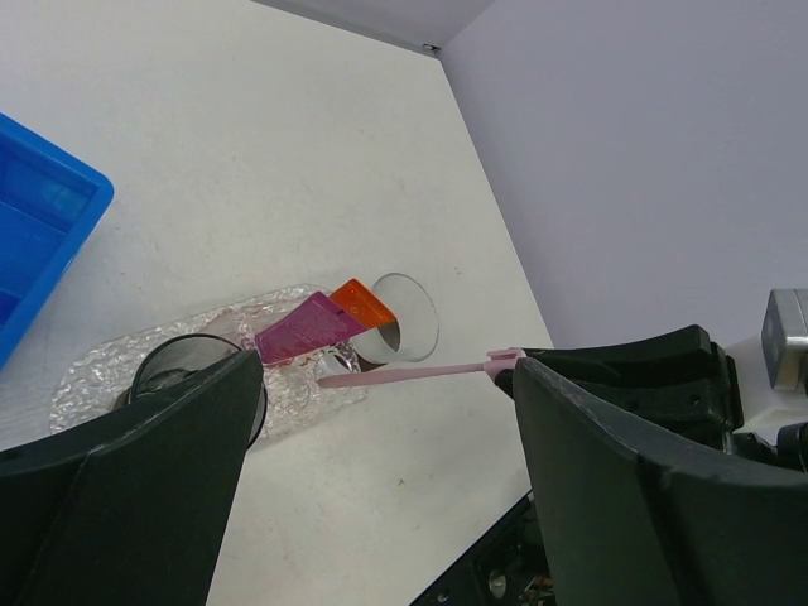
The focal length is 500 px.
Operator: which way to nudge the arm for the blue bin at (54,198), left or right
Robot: Left, no doubt.
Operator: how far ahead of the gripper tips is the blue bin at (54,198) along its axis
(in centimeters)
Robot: About 18.7 centimeters, forward only.
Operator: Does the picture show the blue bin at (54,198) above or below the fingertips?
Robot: The blue bin at (54,198) appears above the fingertips in the picture.
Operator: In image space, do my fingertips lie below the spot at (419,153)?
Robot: Yes.
